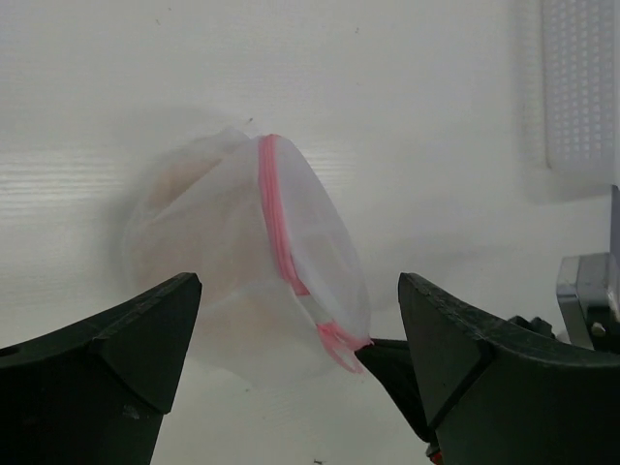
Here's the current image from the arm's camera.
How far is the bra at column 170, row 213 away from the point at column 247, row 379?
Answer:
~166 millimetres
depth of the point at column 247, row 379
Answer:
Somewhere near 350 millimetres.
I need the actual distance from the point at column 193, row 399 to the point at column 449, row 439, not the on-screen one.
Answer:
My estimate is 285 millimetres.
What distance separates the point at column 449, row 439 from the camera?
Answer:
Its depth is about 99 millimetres.
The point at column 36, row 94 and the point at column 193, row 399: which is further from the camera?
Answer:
The more distant is the point at column 193, row 399.
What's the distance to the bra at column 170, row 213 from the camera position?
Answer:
Its depth is about 303 millimetres.
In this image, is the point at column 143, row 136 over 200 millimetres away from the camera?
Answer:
yes
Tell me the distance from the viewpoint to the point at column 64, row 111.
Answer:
Its depth is about 270 millimetres.
